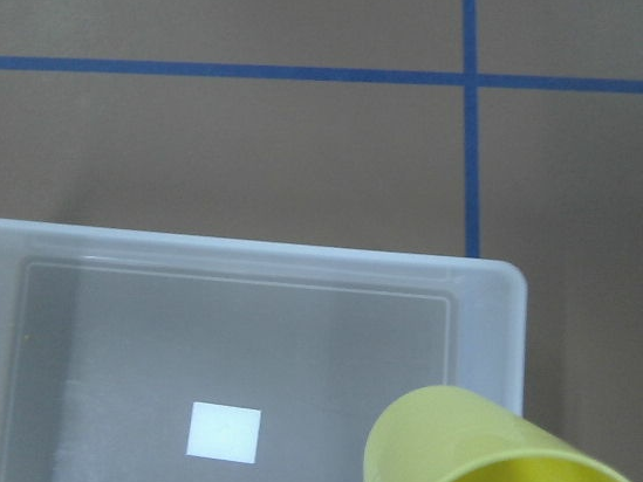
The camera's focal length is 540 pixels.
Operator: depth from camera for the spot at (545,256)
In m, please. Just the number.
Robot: 0.376
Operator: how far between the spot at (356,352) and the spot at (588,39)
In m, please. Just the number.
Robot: 0.282
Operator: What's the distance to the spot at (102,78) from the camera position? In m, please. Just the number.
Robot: 0.396
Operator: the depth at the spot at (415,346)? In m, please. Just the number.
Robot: 0.366
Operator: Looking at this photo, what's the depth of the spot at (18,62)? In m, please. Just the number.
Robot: 0.398
